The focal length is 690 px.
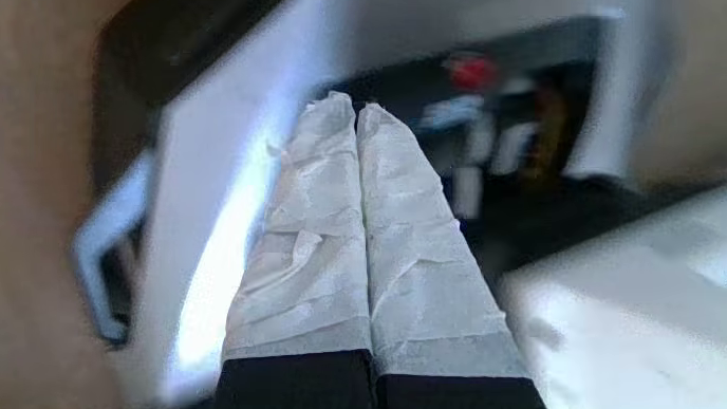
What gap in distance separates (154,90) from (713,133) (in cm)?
116.9

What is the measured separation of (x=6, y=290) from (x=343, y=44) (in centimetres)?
51.8

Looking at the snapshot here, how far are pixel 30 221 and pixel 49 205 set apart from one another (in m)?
0.026

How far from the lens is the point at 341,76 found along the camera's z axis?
455 millimetres

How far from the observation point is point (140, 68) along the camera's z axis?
1.615ft

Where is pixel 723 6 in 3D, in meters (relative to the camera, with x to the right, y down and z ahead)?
(0.556, -0.310, 1.117)

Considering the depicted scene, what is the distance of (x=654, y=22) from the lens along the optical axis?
584 millimetres

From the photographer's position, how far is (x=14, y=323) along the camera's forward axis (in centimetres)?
76.5

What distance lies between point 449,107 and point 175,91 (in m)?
0.212

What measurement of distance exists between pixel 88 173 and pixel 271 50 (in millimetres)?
356

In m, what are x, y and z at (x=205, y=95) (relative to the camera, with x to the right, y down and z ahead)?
(-0.102, -0.071, 0.436)

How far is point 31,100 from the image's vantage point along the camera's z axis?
59.4 centimetres

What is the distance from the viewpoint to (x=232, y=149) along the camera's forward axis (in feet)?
1.525

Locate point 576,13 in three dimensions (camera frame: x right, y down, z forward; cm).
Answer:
(15.9, -14.5, 53.2)

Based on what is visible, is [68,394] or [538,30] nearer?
[538,30]

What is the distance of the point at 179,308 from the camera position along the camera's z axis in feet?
1.806

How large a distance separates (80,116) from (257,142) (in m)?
0.266

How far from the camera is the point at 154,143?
46.4cm

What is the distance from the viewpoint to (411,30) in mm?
461
